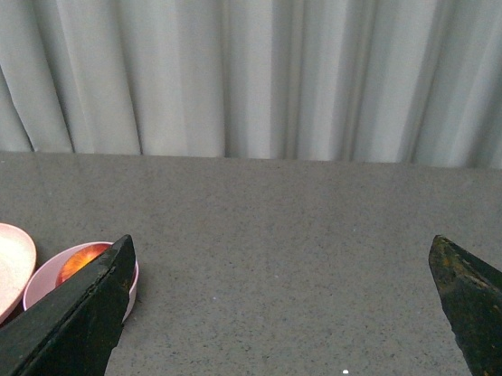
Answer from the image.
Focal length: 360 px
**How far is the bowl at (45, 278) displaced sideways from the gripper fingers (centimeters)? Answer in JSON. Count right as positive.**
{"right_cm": -23.9}

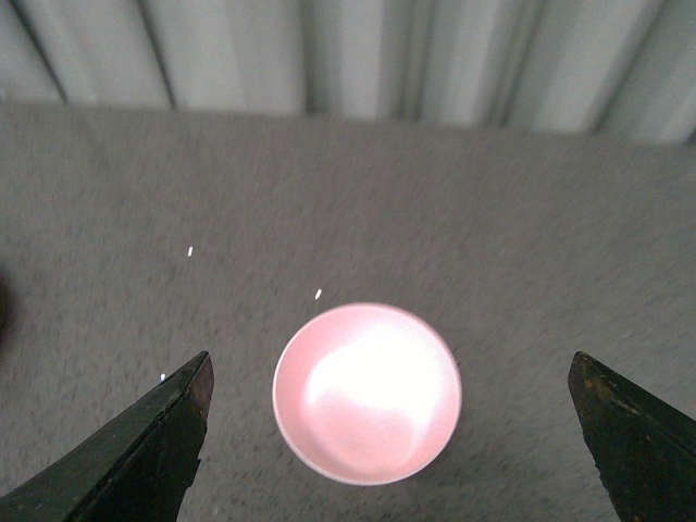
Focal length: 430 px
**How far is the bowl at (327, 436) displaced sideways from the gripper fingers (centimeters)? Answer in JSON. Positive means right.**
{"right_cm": -2.2}

